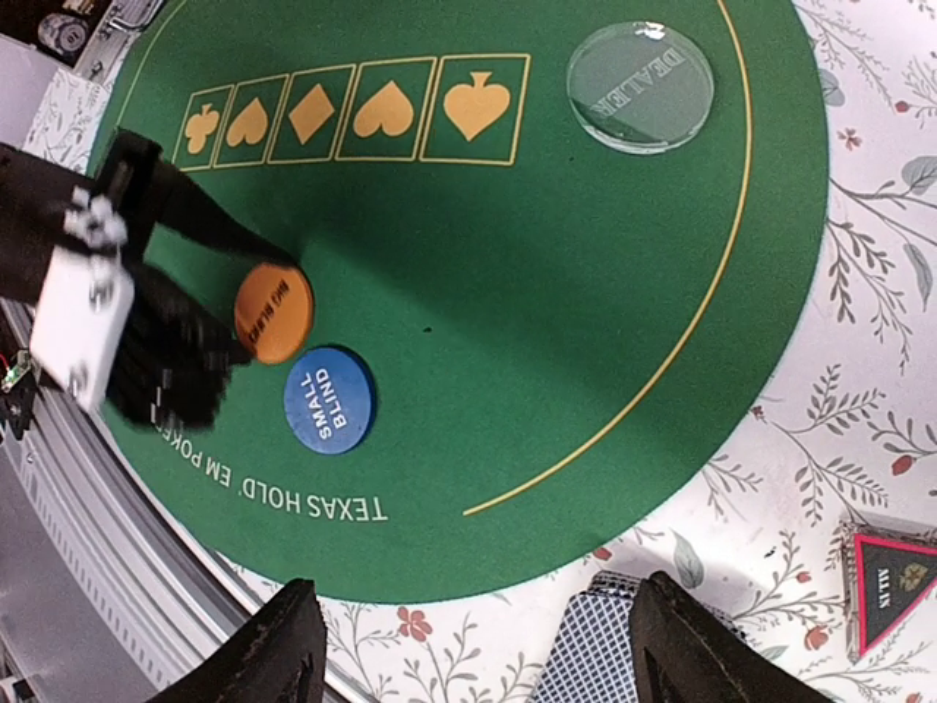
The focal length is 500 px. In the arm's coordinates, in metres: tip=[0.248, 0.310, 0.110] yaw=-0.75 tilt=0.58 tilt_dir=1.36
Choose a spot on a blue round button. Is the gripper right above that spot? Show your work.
Blue round button: at (330, 403)
Spot straight below the gripper: (557, 494)
Error right in the image ≈ -0.099 m
Error up in the image ≈ 0.036 m
Image right, in the arm's axes = (cos(yaw), sin(yaw)) = (cos(-0.75), sin(-0.75)) = (0.732, -0.682)
Image up, in the arm's axes = (-sin(yaw), cos(yaw)) = (0.682, 0.732)
Move = error right × image right + error up × image up = -0.099 × (0.732, -0.682) + 0.036 × (0.682, 0.732) = (-0.048, 0.094) m
Target = tip + move = (0.248, 0.310) + (-0.048, 0.094) = (0.200, 0.404) m
Length of the move = √((-0.048)² + 0.094²) = 0.106 m
Lined up (within 0.02 m)? 0.106 ≥ 0.02, so no
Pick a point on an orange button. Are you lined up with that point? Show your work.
Orange button: at (274, 303)
Spot straight below the gripper: (557, 494)
Error right in the image ≈ -0.131 m
Error up in the image ≈ 0.083 m
Image right, in the arm's axes = (cos(yaw), sin(yaw)) = (cos(-0.75), sin(-0.75)) = (0.732, -0.682)
Image up, in the arm's axes = (-sin(yaw), cos(yaw)) = (0.682, 0.732)
Move = error right × image right + error up × image up = -0.131 × (0.732, -0.682) + 0.083 × (0.682, 0.732) = (-0.039, 0.150) m
Target = tip + move = (0.248, 0.310) + (-0.039, 0.150) = (0.209, 0.460) m
Length of the move = √((-0.039)² + 0.150²) = 0.155 m
Lined up (within 0.02 m)? 0.155 ≥ 0.02, so no
